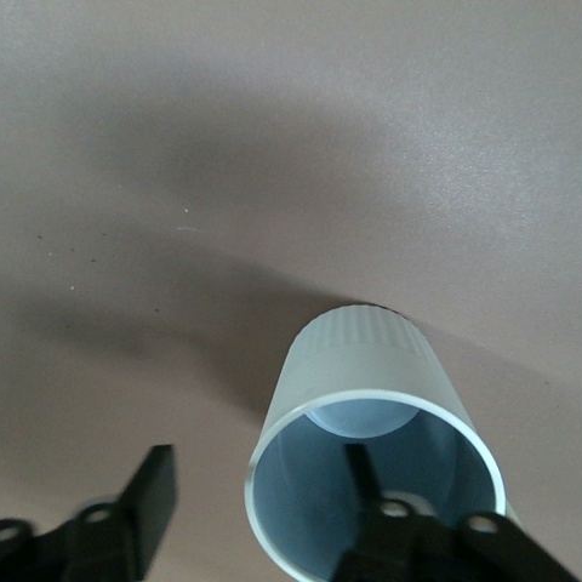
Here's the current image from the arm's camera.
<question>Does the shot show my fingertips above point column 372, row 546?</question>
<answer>Yes.</answer>
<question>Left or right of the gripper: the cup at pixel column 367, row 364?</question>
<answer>The answer is right.</answer>
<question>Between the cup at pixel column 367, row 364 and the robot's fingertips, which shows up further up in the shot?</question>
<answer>The cup at pixel column 367, row 364 is further up in the shot.</answer>
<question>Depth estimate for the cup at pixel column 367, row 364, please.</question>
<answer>Looks like 0.156 metres.</answer>
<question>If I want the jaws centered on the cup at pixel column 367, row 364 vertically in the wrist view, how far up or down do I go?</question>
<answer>Around 0.037 metres up, I think.</answer>
